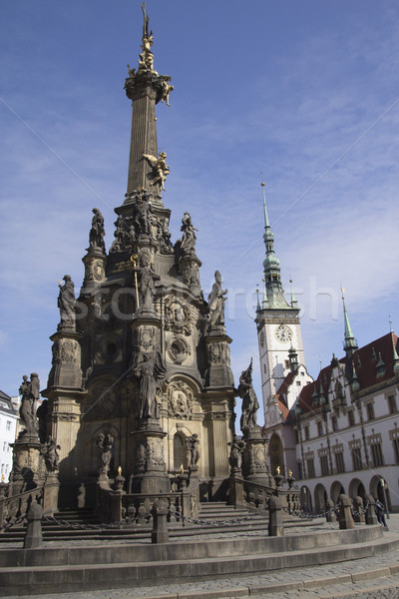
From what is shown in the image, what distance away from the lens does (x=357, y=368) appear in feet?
187

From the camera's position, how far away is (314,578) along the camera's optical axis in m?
10.1

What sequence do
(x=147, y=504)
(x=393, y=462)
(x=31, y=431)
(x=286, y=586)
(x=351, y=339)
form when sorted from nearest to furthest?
(x=286, y=586), (x=147, y=504), (x=31, y=431), (x=393, y=462), (x=351, y=339)

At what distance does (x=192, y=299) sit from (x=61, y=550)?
1549cm

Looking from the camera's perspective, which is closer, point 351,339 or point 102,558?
point 102,558

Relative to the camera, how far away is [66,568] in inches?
402

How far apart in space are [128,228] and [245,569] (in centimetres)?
1960

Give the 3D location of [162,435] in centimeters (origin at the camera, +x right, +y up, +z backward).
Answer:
(-138, -503, -1955)

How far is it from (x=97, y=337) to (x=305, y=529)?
11.9 metres

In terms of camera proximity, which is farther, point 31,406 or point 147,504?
point 31,406

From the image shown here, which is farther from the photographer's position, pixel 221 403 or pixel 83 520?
pixel 221 403

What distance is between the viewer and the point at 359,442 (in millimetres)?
51750

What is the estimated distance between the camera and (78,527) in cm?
1678

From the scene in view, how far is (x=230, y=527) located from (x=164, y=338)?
9.16 meters

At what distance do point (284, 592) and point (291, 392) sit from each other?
231 ft

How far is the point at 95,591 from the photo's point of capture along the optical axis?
392 inches

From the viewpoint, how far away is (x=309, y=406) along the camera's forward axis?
228ft

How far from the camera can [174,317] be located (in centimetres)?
2423

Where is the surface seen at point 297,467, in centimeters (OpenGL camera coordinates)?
(1262, -2159, -6794)

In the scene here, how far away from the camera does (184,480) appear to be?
18062 millimetres

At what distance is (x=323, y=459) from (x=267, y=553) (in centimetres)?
5139

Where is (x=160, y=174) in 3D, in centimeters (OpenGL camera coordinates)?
(-220, 699, -2952)

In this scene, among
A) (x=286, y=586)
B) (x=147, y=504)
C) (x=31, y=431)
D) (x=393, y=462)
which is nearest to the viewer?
(x=286, y=586)
